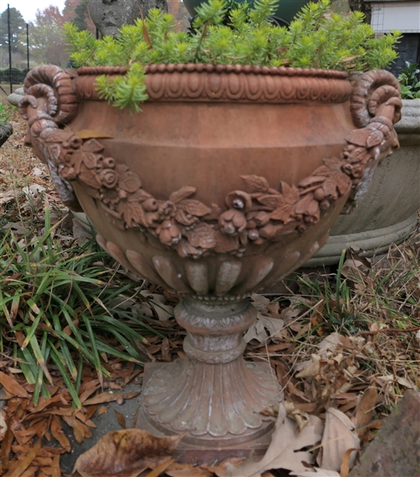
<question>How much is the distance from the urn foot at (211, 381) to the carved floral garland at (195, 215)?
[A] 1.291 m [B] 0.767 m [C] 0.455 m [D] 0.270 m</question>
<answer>[D]</answer>
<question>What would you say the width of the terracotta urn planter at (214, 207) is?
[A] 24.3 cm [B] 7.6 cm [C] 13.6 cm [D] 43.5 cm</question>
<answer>[D]</answer>
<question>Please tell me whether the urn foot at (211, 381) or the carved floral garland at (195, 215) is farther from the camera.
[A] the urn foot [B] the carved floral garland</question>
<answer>[A]</answer>
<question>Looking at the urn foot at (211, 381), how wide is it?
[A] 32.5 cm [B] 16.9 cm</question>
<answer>[B]</answer>
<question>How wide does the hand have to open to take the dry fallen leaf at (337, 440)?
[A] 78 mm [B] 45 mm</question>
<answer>[B]</answer>
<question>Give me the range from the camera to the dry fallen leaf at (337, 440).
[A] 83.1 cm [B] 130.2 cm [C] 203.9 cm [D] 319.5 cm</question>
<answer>[A]</answer>
